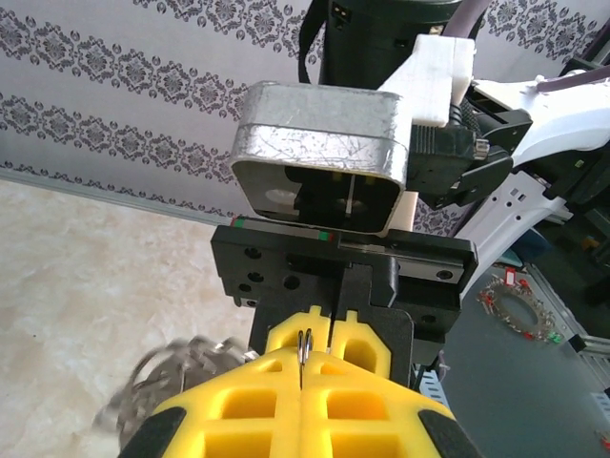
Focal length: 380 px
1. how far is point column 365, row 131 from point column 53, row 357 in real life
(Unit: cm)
48.7cm
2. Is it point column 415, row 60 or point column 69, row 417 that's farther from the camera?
point column 69, row 417
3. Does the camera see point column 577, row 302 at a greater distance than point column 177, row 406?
yes
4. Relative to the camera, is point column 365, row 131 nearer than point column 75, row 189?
yes
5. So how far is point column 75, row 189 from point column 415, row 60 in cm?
69.4cm
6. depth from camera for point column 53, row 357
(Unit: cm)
43.2cm
